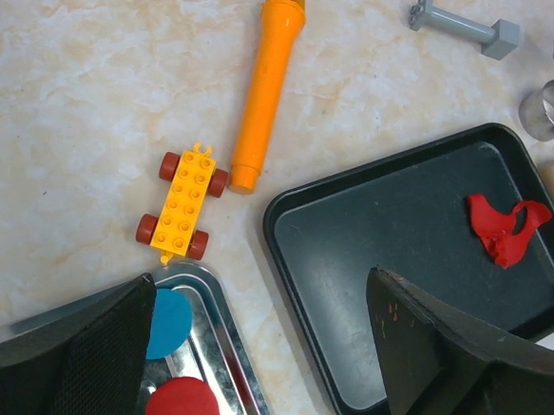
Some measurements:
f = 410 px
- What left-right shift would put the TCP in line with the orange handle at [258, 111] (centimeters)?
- 0.9 cm left
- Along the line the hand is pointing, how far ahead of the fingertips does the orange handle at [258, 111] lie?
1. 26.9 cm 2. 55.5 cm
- 1
